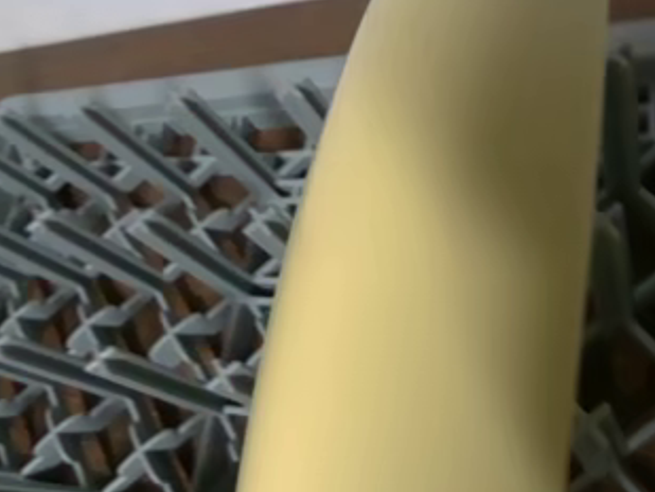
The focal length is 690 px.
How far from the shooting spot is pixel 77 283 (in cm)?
34.6

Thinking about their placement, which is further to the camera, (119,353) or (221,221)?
(221,221)

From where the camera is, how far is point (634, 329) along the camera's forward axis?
0.240 m

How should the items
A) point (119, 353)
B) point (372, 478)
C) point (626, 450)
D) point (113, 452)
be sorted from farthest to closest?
point (113, 452), point (119, 353), point (626, 450), point (372, 478)

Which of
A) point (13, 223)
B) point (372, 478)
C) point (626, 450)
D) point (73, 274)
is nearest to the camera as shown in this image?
point (372, 478)

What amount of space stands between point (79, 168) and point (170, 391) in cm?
13.8

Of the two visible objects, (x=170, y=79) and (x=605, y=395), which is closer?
(x=605, y=395)

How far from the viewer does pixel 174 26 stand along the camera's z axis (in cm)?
43.4

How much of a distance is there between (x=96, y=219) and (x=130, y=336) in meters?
0.078

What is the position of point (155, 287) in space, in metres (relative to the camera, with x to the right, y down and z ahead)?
(-0.084, 0.020, 0.333)

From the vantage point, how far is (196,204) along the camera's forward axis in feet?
1.144

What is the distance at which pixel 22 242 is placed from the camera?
1.153 feet

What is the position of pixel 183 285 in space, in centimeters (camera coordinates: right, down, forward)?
(-7.0, 1.9, 33.2)

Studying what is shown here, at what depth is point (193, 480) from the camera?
0.288 m

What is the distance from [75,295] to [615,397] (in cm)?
26.2

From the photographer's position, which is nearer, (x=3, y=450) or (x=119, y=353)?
(x=119, y=353)

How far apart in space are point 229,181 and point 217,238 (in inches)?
1.57

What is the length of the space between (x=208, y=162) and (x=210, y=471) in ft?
0.502

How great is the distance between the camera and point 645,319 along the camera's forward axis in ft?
0.805

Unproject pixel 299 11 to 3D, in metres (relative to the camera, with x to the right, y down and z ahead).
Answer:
(-0.016, -0.133, 0.392)

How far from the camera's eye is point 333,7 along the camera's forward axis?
38.2 cm

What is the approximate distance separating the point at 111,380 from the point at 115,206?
0.106m

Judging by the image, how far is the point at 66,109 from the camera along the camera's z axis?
1.230 ft
